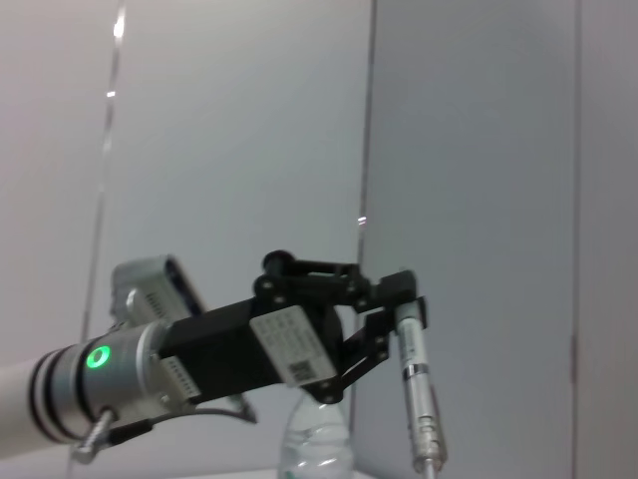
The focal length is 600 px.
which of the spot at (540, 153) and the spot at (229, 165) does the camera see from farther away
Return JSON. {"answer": "spot at (229, 165)"}
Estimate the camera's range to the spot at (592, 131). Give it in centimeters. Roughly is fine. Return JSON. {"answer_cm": 63}
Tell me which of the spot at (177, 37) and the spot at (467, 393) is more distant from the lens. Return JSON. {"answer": "spot at (177, 37)"}
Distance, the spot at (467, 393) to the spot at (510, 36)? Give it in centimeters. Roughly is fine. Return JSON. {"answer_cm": 44}
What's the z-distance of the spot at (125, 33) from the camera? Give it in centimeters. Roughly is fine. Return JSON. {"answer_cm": 82}
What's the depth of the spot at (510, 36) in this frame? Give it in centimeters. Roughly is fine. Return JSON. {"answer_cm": 75}
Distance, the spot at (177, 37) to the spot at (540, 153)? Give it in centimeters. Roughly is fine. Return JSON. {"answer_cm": 52}
